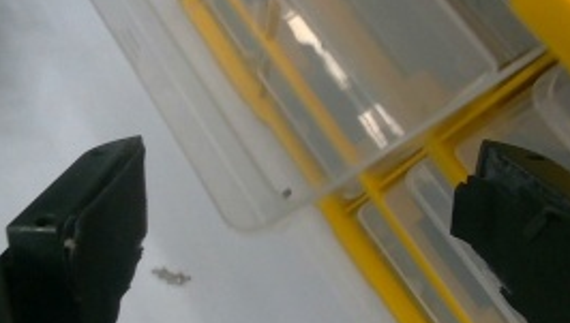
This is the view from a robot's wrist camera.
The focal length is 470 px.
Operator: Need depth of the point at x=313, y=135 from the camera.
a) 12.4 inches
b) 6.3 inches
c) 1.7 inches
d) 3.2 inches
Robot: a)
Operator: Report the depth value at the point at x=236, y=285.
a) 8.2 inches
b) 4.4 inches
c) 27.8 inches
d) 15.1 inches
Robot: d)
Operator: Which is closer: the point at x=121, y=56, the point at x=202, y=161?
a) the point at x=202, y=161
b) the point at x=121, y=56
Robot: a)
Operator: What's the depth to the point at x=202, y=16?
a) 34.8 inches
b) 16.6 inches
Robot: b)
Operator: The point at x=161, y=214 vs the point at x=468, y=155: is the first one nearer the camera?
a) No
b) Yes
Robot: a)
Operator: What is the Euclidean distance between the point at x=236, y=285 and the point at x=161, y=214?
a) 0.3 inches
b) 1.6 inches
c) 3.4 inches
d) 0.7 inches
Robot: c)
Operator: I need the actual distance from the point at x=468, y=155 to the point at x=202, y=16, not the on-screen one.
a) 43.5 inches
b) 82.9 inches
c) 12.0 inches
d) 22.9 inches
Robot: c)
